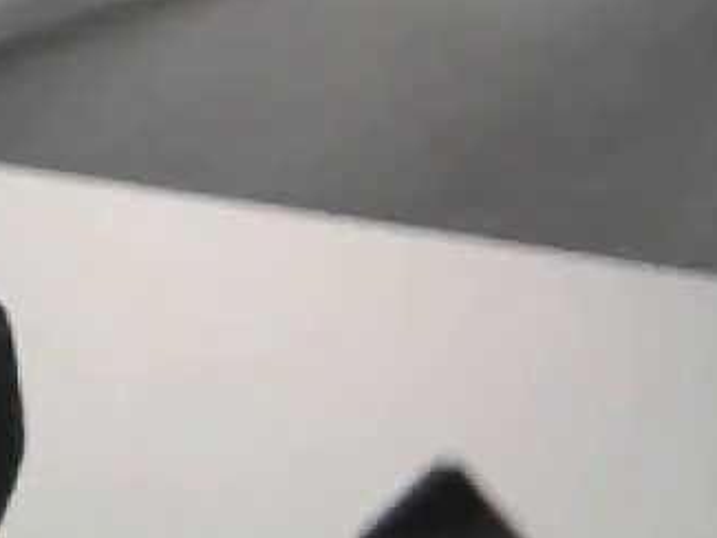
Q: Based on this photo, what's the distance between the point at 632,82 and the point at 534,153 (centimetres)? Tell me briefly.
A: Roughly 8.7 cm.
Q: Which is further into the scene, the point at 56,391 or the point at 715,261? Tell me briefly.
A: the point at 715,261
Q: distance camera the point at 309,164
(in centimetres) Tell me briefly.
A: Looks like 81.3 cm.
